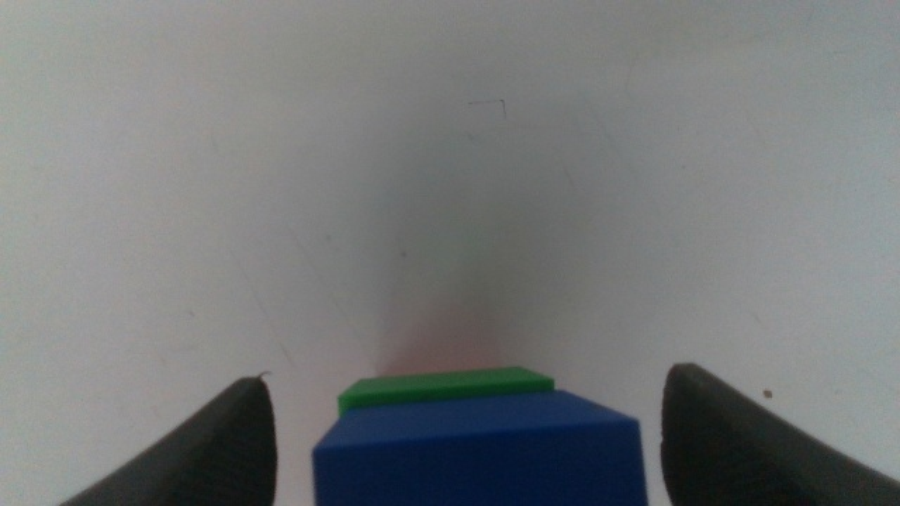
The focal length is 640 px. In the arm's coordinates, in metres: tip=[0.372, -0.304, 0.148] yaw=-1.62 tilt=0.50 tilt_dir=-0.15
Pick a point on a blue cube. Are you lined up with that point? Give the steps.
Blue cube: at (478, 453)
Spot straight below the gripper: (454, 373)
Offset right in the picture ≈ 0.001 m
Offset up in the picture ≈ -0.011 m
Picture right, in the arm's axes = (cos(yaw), sin(yaw)) = (cos(-1.62), sin(-1.62)) = (-0.049, -0.999)
Picture up, in the arm's axes = (-sin(yaw), cos(yaw)) = (0.999, -0.049)
Move = offset right × picture right + offset up × picture up = 0.001 × (-0.049, -0.999) + (-0.011) × (0.999, -0.049) = (-0.011, 0.000) m
Target = tip + move = (0.372, -0.304) + (-0.011, 0.000) = (0.361, -0.304) m
Distance to move = √((-0.011)² + 0.000²) = 0.011 m
Lined up (within 0.02 m)? 0.011 < 0.02, so yes
